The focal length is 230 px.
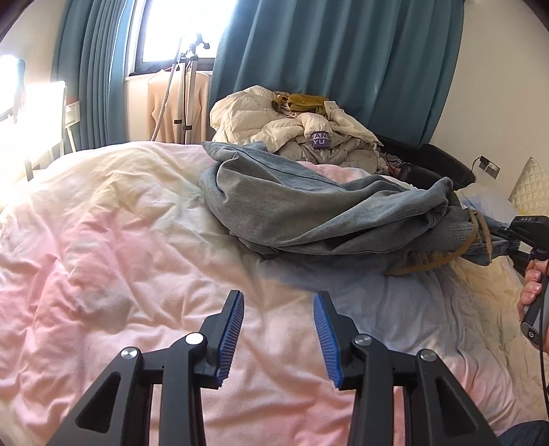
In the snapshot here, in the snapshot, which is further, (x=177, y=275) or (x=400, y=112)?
(x=400, y=112)

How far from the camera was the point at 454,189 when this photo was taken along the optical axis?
957 mm

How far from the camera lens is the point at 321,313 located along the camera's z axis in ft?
0.33

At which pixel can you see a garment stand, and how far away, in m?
[185, 91], 0.998 m

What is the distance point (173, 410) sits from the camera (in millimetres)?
43

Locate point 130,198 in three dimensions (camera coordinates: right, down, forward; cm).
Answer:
(-23.7, -4.4, 31.9)

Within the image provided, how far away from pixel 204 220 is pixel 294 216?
0.468ft

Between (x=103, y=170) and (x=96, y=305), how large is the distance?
11.90 inches

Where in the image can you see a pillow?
(535,187)

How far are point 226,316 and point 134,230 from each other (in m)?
0.26

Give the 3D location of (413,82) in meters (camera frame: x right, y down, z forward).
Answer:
(1.039, -1.092, 1.227)

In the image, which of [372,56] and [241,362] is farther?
[372,56]

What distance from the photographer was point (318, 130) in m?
0.94

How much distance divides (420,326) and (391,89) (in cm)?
164.1

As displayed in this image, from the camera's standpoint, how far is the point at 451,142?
129.6 cm

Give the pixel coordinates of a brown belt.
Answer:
(425, 264)

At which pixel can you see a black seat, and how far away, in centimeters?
(443, 161), 129.6 centimeters

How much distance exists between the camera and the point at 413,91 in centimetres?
127.6

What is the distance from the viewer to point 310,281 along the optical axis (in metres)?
0.29

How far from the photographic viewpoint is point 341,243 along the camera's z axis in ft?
0.89

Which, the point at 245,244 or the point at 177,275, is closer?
the point at 177,275
